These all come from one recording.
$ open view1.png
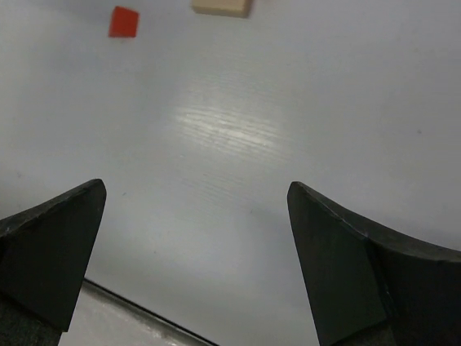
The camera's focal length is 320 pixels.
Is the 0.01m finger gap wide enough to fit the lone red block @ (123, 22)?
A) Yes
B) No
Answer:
B
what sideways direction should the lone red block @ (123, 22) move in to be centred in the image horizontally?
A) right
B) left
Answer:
A
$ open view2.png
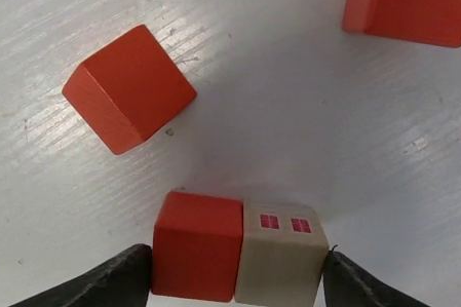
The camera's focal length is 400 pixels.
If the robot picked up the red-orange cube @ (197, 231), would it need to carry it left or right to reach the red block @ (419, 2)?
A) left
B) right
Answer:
B
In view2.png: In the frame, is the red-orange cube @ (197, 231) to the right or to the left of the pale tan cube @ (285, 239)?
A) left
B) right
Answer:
A
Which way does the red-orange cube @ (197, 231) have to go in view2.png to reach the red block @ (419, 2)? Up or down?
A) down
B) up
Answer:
B
